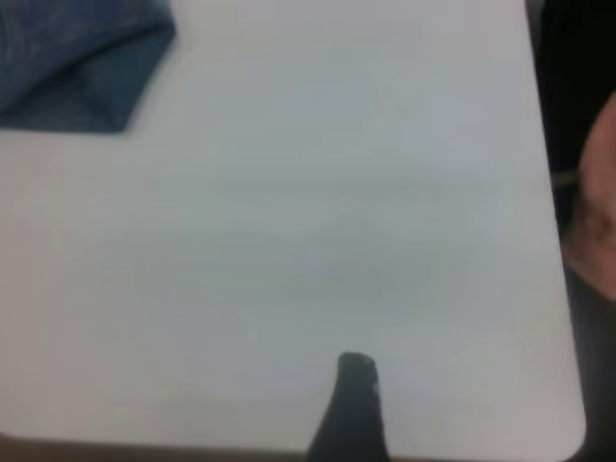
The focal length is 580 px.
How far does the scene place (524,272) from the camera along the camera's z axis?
46.8 centimetres

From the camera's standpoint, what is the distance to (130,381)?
0.442 meters

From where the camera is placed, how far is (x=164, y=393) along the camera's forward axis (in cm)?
43.8

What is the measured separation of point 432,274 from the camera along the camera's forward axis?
470 millimetres

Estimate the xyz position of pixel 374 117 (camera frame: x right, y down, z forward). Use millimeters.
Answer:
(65, -106, 527)

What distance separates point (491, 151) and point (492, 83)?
7.2 centimetres

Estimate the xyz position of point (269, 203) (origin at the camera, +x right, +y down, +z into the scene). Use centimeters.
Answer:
(-2.9, -2.8, 49.8)

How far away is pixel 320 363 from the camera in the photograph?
44.4cm

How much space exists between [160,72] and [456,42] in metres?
0.280

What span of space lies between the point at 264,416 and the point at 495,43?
396 millimetres

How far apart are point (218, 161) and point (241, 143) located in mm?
26

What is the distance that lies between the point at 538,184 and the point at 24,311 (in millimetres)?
432

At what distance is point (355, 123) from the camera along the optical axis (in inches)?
20.70

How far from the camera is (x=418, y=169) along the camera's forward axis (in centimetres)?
50.7

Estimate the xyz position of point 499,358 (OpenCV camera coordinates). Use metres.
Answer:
(0.147, 0.092, 0.442)

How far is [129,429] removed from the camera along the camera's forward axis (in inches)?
16.83

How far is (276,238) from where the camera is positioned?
486mm

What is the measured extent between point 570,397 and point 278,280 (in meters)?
0.233
